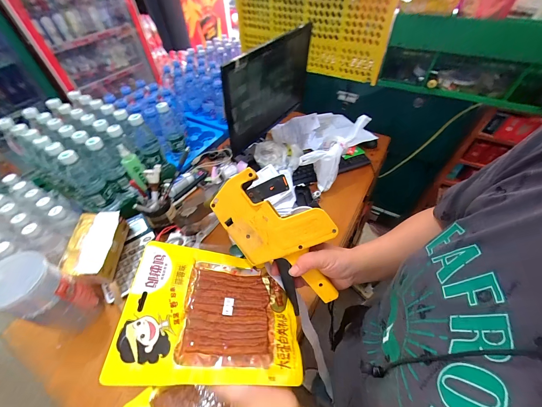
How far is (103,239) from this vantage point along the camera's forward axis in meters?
0.570

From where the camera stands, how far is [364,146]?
36.84 inches

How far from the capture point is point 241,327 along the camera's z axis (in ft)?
1.017

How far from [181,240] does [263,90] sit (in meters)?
0.516

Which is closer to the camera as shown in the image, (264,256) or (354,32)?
(264,256)

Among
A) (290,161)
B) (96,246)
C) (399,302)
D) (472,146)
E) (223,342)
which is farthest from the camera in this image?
(472,146)

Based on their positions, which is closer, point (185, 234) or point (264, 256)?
point (264, 256)

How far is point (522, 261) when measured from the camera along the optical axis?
180 millimetres

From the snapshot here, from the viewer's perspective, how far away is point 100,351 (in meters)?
0.508

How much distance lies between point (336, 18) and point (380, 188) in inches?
29.44

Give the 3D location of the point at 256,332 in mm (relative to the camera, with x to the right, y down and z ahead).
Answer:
(-18, 165, 311)

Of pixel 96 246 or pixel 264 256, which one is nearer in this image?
pixel 264 256

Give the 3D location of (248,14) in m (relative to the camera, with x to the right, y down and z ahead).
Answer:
(-0.090, -0.744, 0.953)

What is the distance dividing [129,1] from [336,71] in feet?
5.494

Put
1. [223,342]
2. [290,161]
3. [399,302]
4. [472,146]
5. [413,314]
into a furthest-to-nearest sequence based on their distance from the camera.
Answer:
[472,146]
[290,161]
[223,342]
[399,302]
[413,314]

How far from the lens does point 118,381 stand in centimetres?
24.9

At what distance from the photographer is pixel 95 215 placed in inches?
23.76

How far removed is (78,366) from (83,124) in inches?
23.83

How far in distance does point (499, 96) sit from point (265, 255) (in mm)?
1001

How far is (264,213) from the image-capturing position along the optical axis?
1.095 ft

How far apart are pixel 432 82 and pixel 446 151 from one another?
0.359 metres

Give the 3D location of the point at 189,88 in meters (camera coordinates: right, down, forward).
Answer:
(-0.342, -0.479, 1.011)

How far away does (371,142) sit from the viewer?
3.082 ft
